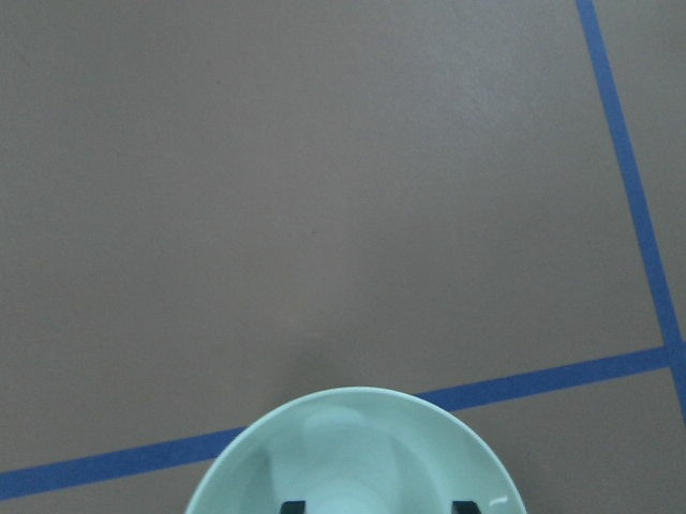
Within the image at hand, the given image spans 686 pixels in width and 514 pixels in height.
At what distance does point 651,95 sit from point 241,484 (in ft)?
0.886

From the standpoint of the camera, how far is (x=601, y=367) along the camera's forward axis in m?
0.227

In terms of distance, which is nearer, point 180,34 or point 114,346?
point 114,346

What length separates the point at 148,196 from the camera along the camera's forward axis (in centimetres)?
21.2

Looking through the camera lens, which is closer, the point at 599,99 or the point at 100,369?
the point at 100,369

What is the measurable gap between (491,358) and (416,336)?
0.115 ft

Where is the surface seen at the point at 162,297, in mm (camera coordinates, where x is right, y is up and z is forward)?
(-74, -15, 205)

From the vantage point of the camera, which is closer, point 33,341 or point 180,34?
point 33,341

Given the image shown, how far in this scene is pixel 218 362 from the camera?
203 millimetres

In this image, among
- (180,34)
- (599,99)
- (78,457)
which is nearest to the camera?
(78,457)

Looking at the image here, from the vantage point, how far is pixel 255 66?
0.754ft

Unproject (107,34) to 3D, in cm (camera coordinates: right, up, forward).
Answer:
(-10.6, 10.1, 22.3)

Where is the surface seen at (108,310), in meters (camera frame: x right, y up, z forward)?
(-0.095, -0.020, 0.201)

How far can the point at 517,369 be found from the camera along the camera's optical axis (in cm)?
22.0

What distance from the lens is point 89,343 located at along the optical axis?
19.8 centimetres

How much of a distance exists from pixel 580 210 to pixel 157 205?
0.195m

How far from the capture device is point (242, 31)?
0.232 meters

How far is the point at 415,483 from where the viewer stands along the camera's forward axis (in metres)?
0.201

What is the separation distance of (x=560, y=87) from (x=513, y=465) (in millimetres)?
183

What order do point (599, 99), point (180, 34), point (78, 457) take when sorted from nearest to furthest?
point (78, 457), point (180, 34), point (599, 99)

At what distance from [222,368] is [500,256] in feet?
0.434

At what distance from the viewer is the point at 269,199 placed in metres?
0.219

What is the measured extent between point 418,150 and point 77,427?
185 mm
